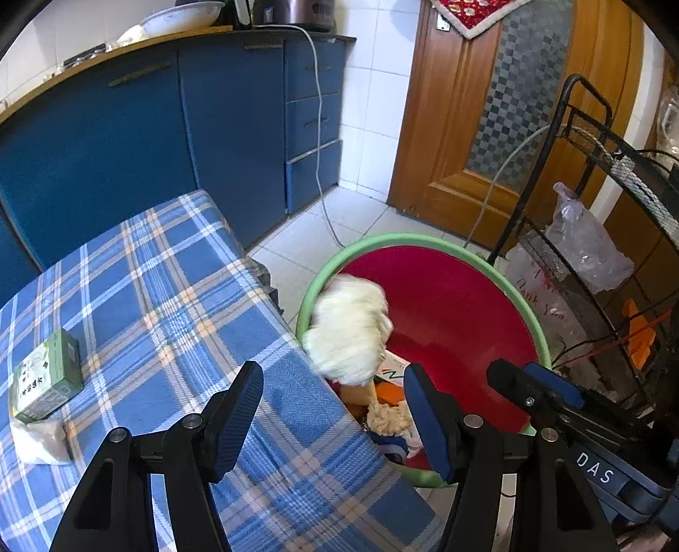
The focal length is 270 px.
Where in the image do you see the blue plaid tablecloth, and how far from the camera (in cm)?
[164,280], 20.8 cm

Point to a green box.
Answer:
(49,378)

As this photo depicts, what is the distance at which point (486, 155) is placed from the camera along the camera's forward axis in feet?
2.916

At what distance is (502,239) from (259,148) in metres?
0.744

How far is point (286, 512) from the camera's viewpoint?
0.345 ft

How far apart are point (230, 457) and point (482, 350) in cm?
32.5

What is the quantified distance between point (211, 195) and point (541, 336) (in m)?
0.819

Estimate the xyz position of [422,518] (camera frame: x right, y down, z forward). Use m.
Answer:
(0.048, 0.135, 0.104)

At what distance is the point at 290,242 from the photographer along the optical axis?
1.086m

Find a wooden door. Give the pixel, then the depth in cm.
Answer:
[453,124], 86.6 cm

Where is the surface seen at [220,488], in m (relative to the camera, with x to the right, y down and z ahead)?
(-0.068, 0.119, 0.109)

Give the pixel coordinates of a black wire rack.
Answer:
(608, 169)

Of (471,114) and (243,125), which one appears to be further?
(471,114)

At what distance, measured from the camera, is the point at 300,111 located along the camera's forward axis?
2.849 ft

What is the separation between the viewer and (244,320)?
0.618 feet

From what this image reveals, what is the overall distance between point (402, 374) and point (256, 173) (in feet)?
2.503

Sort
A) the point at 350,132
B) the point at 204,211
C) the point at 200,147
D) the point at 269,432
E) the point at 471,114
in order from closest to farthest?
1. the point at 269,432
2. the point at 204,211
3. the point at 200,147
4. the point at 471,114
5. the point at 350,132

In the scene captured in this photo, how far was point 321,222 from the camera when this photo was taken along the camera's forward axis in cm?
118.7

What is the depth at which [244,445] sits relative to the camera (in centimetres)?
13.0

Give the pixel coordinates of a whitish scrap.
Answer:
[40, 440]

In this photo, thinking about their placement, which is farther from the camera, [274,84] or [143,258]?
[274,84]

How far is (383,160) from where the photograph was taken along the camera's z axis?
1.185m

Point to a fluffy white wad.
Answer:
(348, 331)
